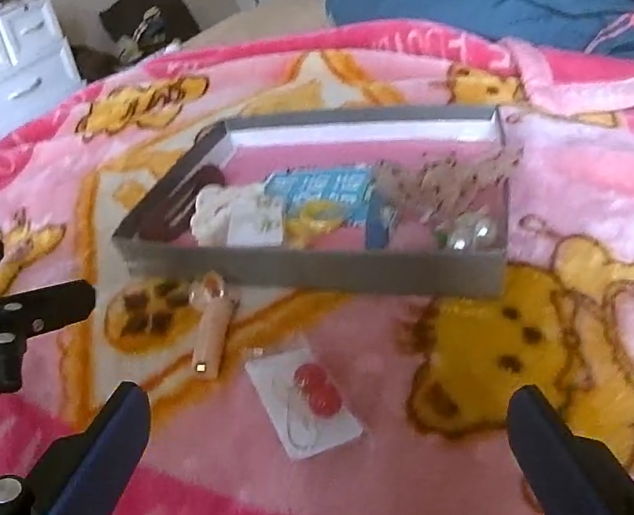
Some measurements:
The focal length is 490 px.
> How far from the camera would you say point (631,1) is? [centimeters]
50.5 cm or so.
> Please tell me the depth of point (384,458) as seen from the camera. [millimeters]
I'd estimate 223 mm.
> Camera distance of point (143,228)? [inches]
Point (143,228) sits about 16.0 in away.
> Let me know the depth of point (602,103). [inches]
Somewhere near 17.8 in.
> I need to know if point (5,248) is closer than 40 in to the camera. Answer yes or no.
yes
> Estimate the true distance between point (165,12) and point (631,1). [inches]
Somewhere around 86.4 in.
